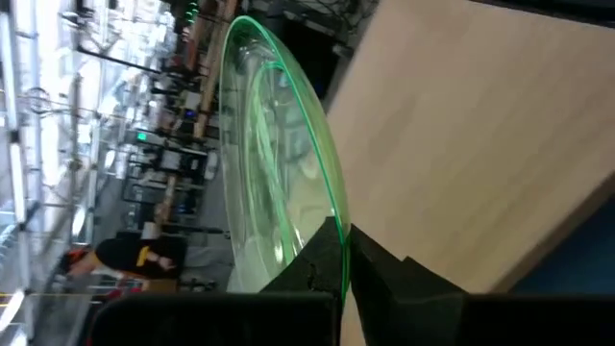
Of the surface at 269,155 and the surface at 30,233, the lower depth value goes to the surface at 269,155.
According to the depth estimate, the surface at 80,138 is 138.1 in from the camera.
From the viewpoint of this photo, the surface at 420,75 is 7.2 in away.
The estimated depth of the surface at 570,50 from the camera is 4.6 in.
